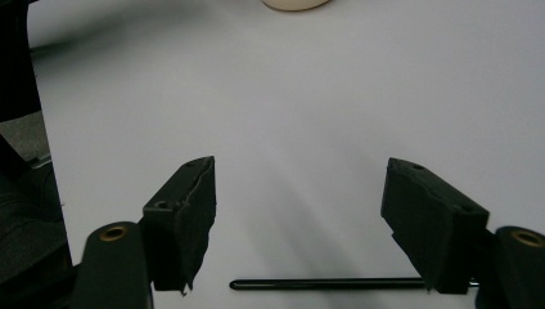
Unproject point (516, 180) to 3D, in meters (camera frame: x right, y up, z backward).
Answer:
(0.150, -0.016, -0.171)

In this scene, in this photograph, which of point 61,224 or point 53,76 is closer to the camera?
point 61,224

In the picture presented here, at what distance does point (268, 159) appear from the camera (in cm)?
21.1

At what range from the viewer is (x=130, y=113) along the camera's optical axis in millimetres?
266

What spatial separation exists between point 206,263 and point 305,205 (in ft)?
0.24

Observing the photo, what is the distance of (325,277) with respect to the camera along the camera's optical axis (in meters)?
0.16

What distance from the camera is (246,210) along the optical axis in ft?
0.62

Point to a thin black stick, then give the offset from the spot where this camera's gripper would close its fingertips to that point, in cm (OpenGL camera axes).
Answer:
[321,283], offset (1.9, -6.6, -4.3)

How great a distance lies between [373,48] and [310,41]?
0.06 metres

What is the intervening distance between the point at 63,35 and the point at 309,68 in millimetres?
352

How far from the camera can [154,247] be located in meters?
0.07

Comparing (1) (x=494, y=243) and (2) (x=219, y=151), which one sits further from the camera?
(2) (x=219, y=151)

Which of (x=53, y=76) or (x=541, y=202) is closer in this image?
(x=541, y=202)

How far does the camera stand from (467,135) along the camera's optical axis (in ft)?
0.63

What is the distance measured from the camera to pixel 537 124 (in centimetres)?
18.9

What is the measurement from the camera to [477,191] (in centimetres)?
17.1

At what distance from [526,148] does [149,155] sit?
0.27m

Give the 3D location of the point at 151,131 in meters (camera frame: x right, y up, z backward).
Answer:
(-0.108, 0.020, -0.248)
